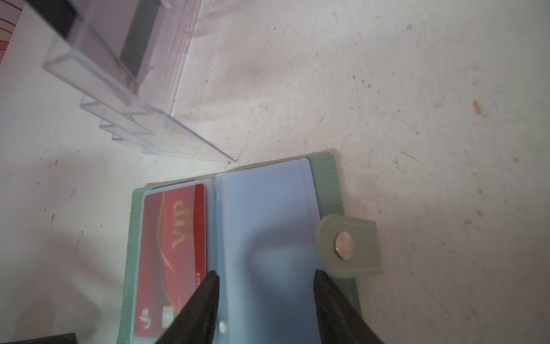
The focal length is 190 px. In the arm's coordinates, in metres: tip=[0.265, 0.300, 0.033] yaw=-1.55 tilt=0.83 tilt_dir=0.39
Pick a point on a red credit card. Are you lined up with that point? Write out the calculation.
Red credit card: pixel (172, 250)
Where the gripper would land if lowered straight down: (275, 273)
Gap right in the image ≈ -0.071 m
Gap up in the image ≈ 0.011 m
Image right, in the arm's axes = (cos(yaw), sin(yaw)) = (cos(-1.55), sin(-1.55)) = (0.021, -1.000)
Image up, in the arm's axes = (-sin(yaw), cos(yaw)) = (1.000, 0.021)
Move = gap right · image right + gap up · image up = -0.071 · (0.021, -1.000) + 0.011 · (1.000, 0.021) = (0.010, 0.071) m
Target = tip + move = (0.265, 0.300) + (0.010, 0.071) = (0.275, 0.371) m
Distance to move = √(0.010² + 0.071²) = 0.072 m
Lined up (within 0.02 m)? 0.072 ≥ 0.02, so no
